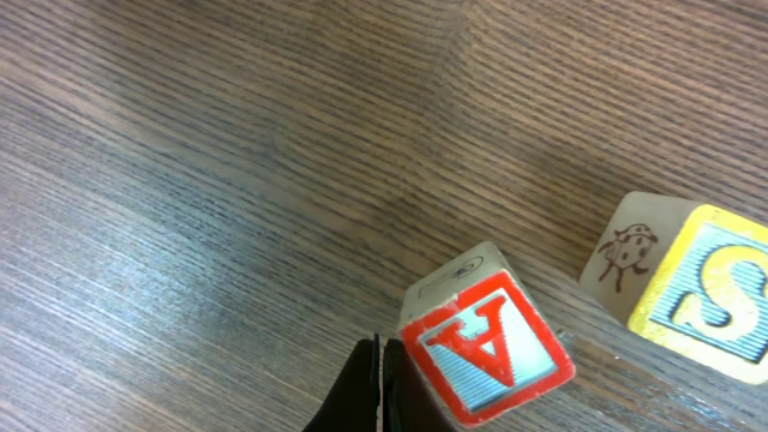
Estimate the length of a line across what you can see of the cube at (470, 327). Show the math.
Physical size ≈ 3.8 cm
Endpoints: (434, 272), (521, 403)
Size in pixels = √((521 − 434)² + (403 − 272)²) = 157 px
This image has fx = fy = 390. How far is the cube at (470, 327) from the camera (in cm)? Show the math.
Depth = focal length × physical size / size in pixels = 390 × 3.8 / 157 = 9.4 cm
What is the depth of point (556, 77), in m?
0.103
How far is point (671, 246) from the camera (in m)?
0.077
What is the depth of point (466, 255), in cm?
11.1
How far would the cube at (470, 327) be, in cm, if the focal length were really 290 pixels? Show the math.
Depth = focal length × physical size / size in pixels = 290 × 3.8 / 157 = 7.0 cm
